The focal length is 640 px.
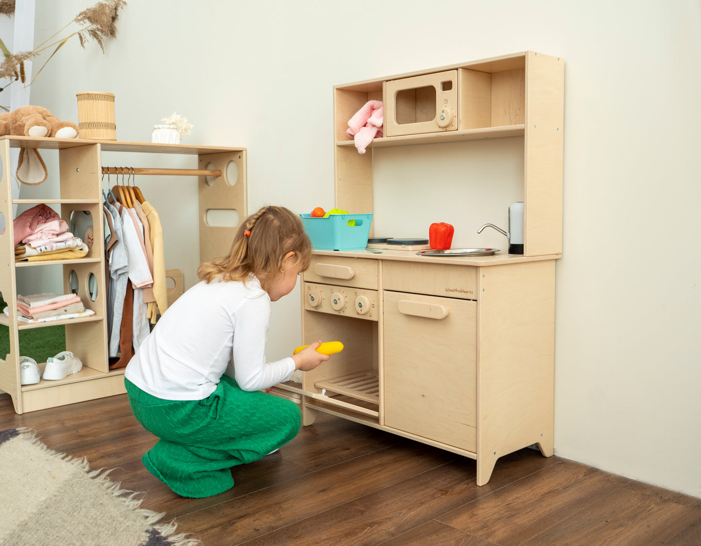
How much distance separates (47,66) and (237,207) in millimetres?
2956

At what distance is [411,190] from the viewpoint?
258cm

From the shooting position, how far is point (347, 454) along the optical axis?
2.23 metres

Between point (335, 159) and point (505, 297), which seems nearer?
point (505, 297)

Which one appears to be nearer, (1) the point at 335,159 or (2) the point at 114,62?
(1) the point at 335,159

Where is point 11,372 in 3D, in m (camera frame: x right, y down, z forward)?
(-1.44, 0.42, 2.72)

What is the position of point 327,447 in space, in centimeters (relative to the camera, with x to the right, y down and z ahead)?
(-8, 63, 229)

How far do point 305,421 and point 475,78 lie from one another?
1425 millimetres

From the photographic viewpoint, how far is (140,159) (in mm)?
4145

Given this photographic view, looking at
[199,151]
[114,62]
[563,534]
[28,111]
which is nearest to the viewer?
[563,534]

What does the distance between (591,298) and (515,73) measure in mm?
804

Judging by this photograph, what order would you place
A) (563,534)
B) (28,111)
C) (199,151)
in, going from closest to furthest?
(563,534) < (28,111) < (199,151)

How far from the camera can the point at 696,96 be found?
70.5 inches

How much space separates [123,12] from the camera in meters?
4.19

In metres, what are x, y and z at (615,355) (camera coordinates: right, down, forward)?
(0.84, 0.26, 2.02)

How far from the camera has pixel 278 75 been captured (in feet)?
10.4

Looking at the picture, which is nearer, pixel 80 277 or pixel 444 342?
pixel 444 342

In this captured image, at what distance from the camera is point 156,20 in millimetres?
3898

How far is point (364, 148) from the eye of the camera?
243 cm

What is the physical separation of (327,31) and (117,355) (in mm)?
1803

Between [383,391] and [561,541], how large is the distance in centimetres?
77

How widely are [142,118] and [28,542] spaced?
3.04 metres

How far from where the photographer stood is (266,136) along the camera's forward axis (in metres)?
3.27
